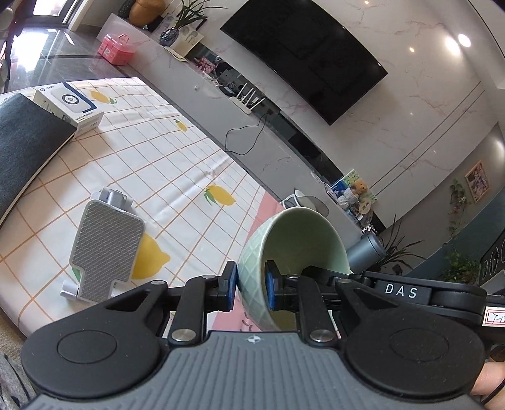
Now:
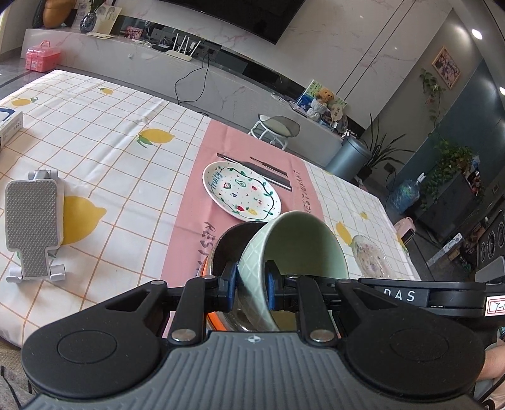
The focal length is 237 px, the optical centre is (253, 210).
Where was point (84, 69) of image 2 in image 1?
[152, 82]
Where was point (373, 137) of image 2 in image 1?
[391, 237]
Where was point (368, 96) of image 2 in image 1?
[398, 197]
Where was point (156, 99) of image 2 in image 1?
[222, 153]
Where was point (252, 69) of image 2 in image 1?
[300, 141]
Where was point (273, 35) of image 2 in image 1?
[331, 116]
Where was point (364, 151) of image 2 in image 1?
[379, 249]
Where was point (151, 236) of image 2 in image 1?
hidden
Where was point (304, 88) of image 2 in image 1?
[342, 175]
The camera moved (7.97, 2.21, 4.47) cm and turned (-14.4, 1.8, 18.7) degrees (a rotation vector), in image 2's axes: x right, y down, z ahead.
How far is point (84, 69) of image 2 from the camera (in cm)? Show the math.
Match in image 1: (152, 82)
Lens distortion: too large to triangulate
Depth by eye ≈ 124.1 cm
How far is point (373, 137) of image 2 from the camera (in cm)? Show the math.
Match in image 1: (391, 237)
Lens distortion: too large to triangulate
Depth by eye ≈ 199.8 cm
